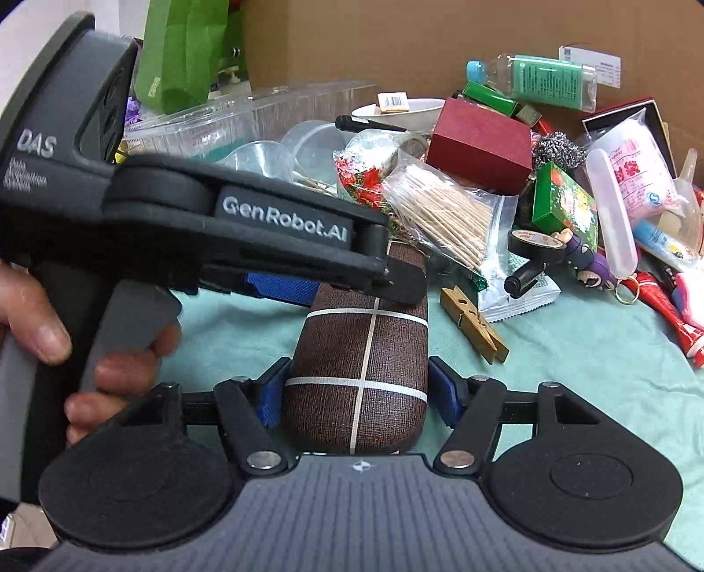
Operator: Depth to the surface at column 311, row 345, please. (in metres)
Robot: ~0.129 m.
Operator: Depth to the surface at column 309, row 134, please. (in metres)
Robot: ~0.283 m.
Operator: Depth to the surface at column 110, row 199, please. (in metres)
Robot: ~0.063 m.
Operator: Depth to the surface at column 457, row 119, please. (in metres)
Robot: ~0.238 m.
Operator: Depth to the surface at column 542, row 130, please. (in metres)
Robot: ~0.294 m.
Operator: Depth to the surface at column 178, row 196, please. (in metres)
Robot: ~0.067 m.
